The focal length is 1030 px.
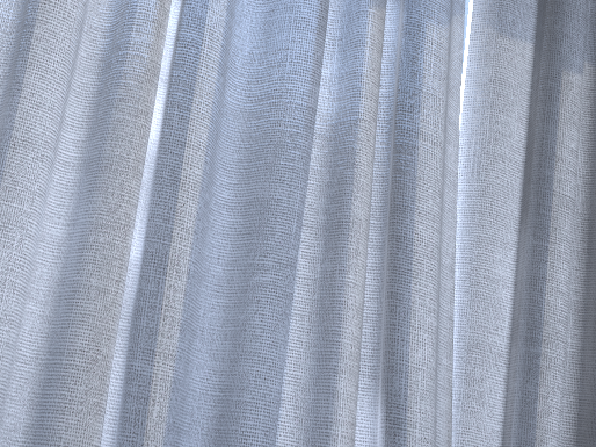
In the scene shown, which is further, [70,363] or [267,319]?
[267,319]

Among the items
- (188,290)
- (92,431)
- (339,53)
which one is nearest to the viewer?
(92,431)

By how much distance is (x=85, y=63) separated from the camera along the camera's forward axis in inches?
51.7

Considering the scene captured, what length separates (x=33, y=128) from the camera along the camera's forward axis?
1.22 metres

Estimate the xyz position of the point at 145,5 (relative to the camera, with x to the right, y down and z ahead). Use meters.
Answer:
(-0.20, -0.28, 1.31)

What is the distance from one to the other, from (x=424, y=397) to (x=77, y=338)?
469 mm

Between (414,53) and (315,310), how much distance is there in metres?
0.40

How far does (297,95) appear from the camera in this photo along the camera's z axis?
138 centimetres

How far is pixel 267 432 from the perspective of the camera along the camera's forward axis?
125 centimetres

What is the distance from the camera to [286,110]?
137 cm

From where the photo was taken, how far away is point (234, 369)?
1276 millimetres

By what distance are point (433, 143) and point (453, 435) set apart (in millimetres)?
408

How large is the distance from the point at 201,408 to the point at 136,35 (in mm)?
478

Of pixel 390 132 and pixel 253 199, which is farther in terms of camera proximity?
pixel 390 132

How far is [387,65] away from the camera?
5.00 ft

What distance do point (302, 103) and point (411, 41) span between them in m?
0.21

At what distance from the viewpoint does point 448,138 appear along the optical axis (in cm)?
153

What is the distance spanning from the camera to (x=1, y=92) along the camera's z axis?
1.25 m

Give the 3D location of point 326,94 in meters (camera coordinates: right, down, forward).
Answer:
(0.04, -0.18, 1.44)

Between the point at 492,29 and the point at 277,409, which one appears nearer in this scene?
the point at 277,409

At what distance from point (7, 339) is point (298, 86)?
51cm

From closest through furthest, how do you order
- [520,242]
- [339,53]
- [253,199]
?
[253,199] < [339,53] < [520,242]

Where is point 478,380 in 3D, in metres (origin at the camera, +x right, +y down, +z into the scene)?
(0.25, 0.22, 1.48)
